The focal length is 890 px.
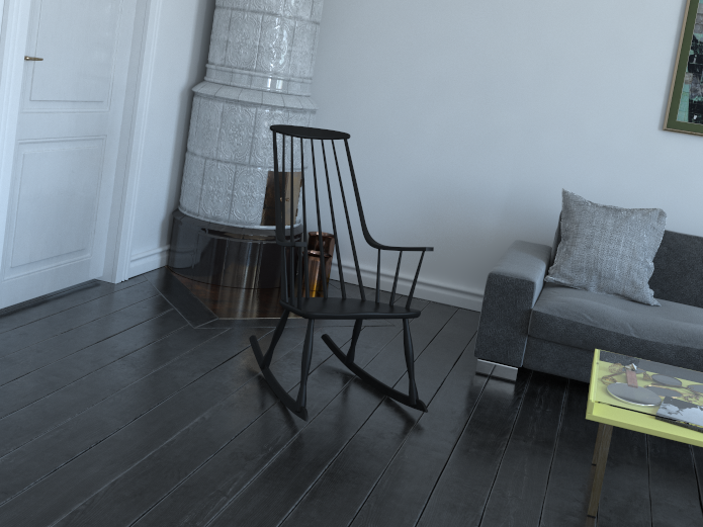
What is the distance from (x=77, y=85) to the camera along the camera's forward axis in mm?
4117

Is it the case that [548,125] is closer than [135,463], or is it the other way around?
[135,463]

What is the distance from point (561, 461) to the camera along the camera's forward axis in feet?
10.9

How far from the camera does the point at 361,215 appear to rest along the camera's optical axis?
3.86m

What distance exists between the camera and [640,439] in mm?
3643

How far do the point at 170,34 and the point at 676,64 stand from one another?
2.73 meters

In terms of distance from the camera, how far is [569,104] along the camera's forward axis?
491cm

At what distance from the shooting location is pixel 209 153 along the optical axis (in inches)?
192

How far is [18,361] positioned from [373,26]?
2.80m

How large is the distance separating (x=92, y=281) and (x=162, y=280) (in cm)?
38

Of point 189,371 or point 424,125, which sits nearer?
point 189,371

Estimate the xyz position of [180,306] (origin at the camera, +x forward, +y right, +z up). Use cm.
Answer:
(448, -84, -21)

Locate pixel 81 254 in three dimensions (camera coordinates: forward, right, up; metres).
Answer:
(4.50, -1.34, 0.05)

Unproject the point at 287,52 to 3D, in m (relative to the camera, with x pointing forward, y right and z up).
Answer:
(4.80, -0.35, 1.16)

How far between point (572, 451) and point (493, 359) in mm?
749

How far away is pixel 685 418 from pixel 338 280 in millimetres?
6958

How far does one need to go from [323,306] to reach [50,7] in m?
1.76

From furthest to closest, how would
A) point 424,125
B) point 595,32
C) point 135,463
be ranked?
point 424,125 → point 595,32 → point 135,463

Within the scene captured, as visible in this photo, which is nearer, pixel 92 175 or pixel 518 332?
pixel 518 332

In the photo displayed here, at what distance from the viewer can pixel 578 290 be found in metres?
4.35

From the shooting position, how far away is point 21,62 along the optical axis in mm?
3585

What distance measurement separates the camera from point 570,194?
4517mm

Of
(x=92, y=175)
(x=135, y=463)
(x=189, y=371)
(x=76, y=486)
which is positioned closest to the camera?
(x=76, y=486)
